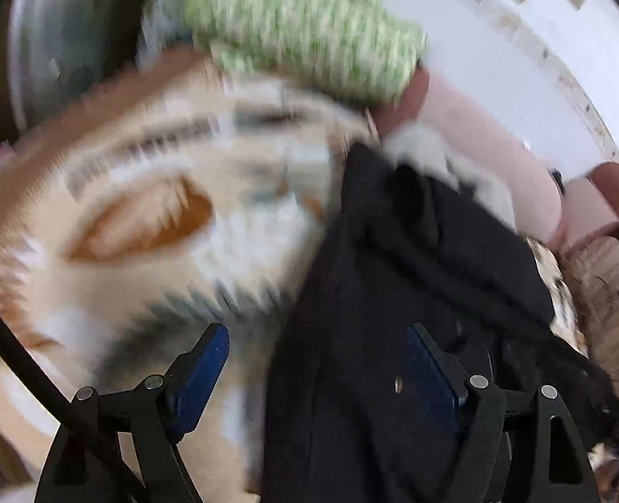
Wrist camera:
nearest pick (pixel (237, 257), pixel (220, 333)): pixel (220, 333)
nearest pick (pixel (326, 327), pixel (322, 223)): pixel (326, 327)
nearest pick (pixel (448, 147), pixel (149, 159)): pixel (149, 159)
